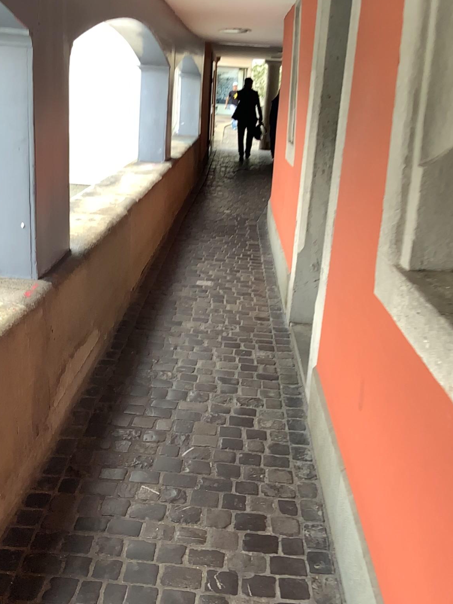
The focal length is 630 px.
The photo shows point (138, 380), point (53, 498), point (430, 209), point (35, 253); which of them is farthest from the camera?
point (138, 380)

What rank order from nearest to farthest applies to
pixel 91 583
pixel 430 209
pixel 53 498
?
1. pixel 430 209
2. pixel 91 583
3. pixel 53 498

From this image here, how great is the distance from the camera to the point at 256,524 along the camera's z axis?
6.88 feet

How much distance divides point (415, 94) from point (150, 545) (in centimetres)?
151

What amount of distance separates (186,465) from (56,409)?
1.86ft

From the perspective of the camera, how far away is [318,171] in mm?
3563

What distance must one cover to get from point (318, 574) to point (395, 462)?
62 centimetres

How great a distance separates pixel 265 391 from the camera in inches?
118

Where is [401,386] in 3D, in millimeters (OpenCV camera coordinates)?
(410, 198, 1484)

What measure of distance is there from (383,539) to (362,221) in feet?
3.15

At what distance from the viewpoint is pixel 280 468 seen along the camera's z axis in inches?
95.3

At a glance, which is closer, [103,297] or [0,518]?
[0,518]

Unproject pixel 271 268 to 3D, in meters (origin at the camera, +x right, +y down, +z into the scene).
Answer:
(0.35, -0.26, 4.87)

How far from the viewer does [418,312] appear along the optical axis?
142 cm

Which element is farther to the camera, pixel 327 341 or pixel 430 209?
pixel 327 341

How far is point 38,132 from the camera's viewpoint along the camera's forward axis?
2.24 meters

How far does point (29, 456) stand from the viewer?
216cm

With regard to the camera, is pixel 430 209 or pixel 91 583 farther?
pixel 91 583

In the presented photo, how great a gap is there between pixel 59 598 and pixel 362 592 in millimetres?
833

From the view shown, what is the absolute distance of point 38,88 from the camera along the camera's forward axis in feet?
7.21

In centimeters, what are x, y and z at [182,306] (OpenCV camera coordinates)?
(-28, 3, 406)

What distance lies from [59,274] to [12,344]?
57cm

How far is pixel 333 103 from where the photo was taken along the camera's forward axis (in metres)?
3.30
